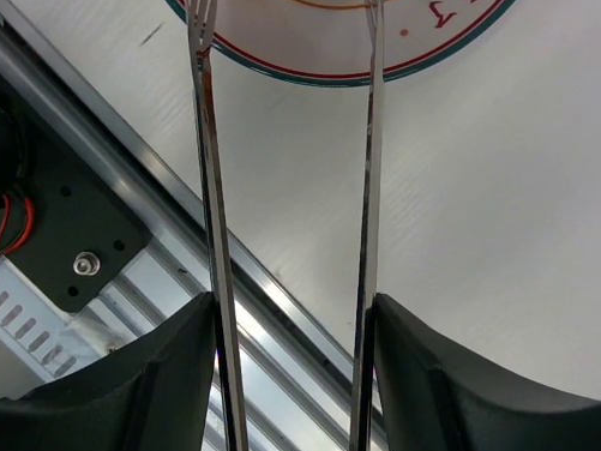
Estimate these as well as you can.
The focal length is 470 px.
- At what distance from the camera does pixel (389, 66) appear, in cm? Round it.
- 22 cm
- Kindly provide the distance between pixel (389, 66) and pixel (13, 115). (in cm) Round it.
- 19 cm
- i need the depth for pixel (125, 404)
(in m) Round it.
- 0.07 m
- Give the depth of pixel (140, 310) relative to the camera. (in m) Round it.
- 0.27 m
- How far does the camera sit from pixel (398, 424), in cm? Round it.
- 11 cm
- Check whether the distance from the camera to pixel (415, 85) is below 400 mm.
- Yes
